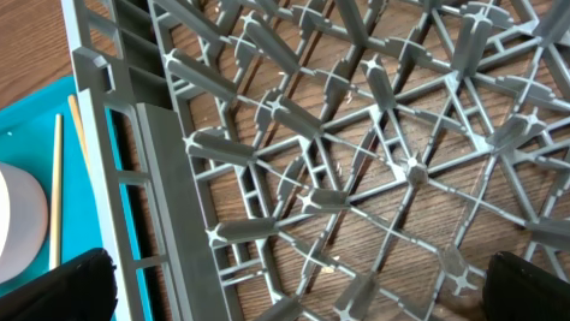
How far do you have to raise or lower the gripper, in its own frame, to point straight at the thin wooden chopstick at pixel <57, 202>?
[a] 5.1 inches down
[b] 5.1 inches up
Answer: [a] 5.1 inches down
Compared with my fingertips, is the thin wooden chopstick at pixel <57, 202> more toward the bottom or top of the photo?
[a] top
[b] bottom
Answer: [a] top
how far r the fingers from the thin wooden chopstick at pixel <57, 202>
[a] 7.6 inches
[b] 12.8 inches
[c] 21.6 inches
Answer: [b] 12.8 inches
